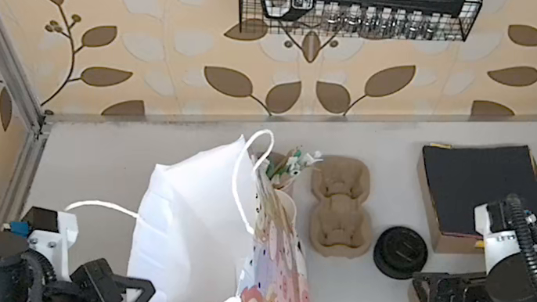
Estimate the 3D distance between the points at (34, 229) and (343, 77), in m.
0.785
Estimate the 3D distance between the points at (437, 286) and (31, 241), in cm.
39.7
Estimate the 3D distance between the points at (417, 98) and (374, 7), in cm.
39.1
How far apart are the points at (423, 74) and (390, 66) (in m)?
0.072
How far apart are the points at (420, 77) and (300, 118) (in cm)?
26.8
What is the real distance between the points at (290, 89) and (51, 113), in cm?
53.2
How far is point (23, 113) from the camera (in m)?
1.225
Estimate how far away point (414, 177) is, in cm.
112.0
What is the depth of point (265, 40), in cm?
111.0
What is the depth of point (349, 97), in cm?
122.6
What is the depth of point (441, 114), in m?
1.257
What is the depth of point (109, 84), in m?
1.208
